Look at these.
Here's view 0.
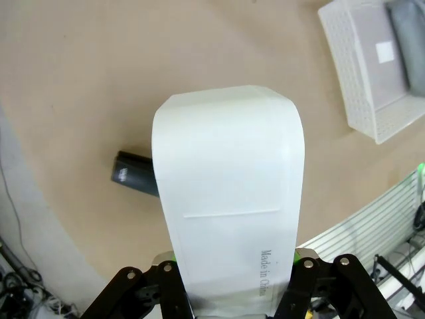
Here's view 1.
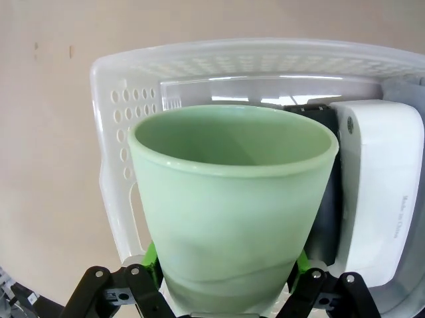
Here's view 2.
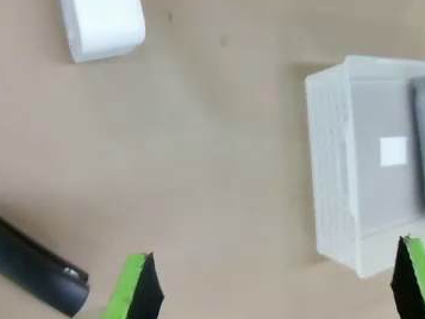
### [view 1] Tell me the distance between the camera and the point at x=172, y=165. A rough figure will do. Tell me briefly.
The camera is 6 cm from the point at x=172, y=165.

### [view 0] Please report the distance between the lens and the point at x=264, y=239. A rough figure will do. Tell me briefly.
I'd say 8 cm.

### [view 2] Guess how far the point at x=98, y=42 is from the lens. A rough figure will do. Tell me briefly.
29 cm or so.

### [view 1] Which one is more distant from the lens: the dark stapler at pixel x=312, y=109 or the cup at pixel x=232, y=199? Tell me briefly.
The dark stapler.

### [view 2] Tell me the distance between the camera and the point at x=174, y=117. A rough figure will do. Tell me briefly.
Somewhere near 38 cm.

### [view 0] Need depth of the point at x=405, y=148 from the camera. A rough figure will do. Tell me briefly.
That's 41 cm.

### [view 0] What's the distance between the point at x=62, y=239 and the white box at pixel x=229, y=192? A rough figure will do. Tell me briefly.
Just about 154 cm.

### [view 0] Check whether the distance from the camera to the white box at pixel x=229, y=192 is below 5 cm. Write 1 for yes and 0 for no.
0

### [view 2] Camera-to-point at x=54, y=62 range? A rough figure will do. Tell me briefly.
Around 33 cm.

